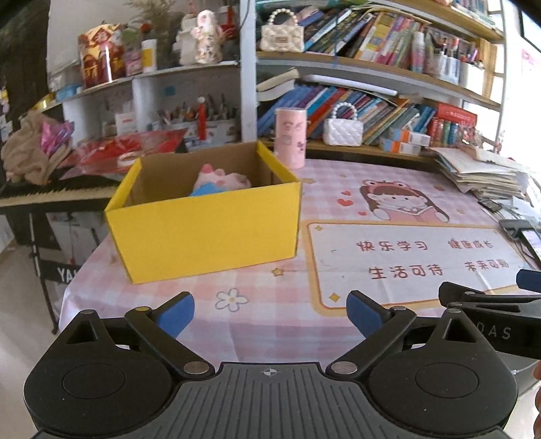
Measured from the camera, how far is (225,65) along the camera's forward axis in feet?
2.159

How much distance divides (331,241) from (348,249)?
0.030m

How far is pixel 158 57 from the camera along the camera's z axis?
0.660 meters

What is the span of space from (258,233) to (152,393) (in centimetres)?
27.2

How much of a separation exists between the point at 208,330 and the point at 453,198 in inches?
27.19

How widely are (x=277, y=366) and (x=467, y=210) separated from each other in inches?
27.14

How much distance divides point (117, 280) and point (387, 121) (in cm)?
87.8

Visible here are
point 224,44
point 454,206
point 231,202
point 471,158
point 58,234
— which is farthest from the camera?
point 58,234

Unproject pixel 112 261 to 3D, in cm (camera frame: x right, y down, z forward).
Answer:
(-25.6, 4.6, 34.7)

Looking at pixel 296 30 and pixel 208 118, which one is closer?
pixel 296 30

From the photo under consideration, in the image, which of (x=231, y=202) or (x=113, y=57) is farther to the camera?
(x=113, y=57)

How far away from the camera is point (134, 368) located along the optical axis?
5.4 centimetres

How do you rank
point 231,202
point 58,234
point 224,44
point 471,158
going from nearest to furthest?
point 231,202, point 471,158, point 224,44, point 58,234

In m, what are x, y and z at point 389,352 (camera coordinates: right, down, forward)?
(0.037, 0.037, 0.067)

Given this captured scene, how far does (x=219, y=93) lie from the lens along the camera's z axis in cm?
86.1

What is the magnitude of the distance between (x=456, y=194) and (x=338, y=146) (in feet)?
1.313

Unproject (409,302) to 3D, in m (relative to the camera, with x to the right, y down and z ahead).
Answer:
(0.184, 0.093, 0.292)

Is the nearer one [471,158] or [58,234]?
[471,158]

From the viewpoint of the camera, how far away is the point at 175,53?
0.666m

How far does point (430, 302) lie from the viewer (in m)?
0.289

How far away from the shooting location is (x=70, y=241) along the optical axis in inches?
42.22

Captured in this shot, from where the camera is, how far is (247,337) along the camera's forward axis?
28.5 cm

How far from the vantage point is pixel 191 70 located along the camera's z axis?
33.51 inches
